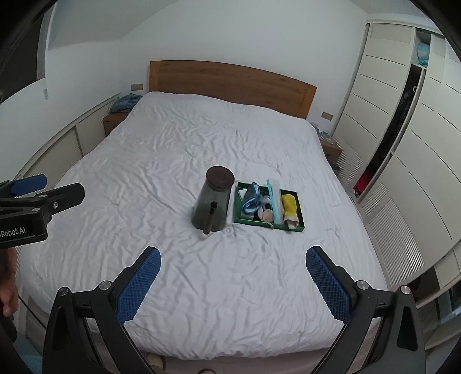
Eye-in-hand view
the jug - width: 0.104 m
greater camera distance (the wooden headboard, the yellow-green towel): the wooden headboard
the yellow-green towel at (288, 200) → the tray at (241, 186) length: 0.232 m
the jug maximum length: 0.225 m
